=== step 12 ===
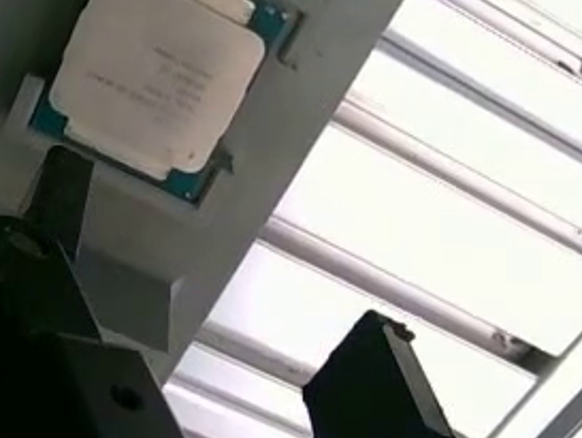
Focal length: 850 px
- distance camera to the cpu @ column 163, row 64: 0.203 m
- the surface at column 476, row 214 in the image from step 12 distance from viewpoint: 0.253 m
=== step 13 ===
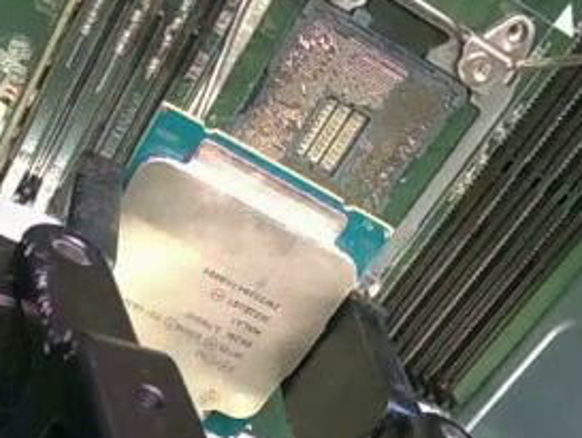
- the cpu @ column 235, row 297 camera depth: 0.144 m
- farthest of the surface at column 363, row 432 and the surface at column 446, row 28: The surface at column 446, row 28
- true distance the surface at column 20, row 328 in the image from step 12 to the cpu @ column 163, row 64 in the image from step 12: 0.122 m
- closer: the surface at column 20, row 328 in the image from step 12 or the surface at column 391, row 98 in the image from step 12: The surface at column 20, row 328 in the image from step 12
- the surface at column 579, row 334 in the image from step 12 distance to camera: 0.274 m
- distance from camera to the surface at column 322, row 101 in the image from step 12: 0.227 m
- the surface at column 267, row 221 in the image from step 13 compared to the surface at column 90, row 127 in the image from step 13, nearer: The surface at column 267, row 221 in the image from step 13
